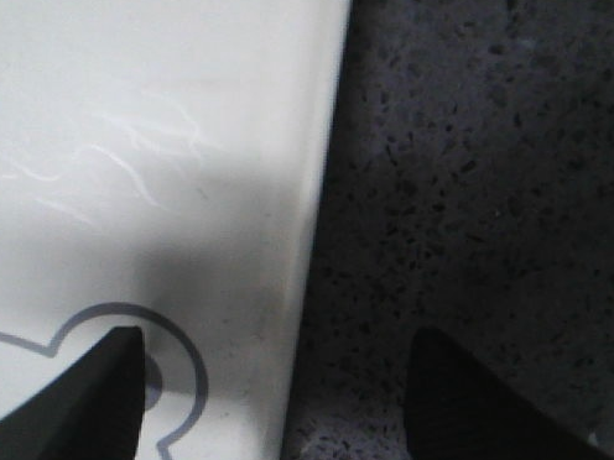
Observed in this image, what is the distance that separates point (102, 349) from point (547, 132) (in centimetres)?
9.0

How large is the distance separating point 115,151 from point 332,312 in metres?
0.056

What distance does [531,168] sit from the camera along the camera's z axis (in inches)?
4.71

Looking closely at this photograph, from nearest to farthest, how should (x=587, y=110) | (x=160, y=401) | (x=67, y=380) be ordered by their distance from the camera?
(x=67, y=380), (x=587, y=110), (x=160, y=401)

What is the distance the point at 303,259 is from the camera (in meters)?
0.122

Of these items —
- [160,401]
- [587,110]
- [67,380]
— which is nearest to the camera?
[67,380]

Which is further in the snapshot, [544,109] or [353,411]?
[353,411]

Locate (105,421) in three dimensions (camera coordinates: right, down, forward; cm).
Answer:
(-3.1, 2.9, 9.3)

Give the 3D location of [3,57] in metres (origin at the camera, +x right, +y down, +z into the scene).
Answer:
(-0.061, -0.035, 0.120)

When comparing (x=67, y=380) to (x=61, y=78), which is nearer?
(x=67, y=380)

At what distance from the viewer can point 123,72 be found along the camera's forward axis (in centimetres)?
11.9

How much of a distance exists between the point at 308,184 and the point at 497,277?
4.3cm

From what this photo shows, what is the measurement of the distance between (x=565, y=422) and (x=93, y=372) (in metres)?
0.096

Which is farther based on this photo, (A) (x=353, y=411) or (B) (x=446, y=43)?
(A) (x=353, y=411)

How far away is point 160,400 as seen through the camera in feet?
0.453

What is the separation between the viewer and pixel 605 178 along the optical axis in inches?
4.69

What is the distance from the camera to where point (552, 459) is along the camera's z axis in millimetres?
77

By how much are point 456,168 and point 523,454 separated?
0.059m

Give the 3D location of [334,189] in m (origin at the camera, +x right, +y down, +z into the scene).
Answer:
(0.006, -0.008, 0.124)

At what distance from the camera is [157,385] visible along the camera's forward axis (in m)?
0.137

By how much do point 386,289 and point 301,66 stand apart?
0.049 m

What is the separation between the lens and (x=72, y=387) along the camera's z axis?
9.0 centimetres

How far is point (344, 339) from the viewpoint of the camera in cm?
13.3
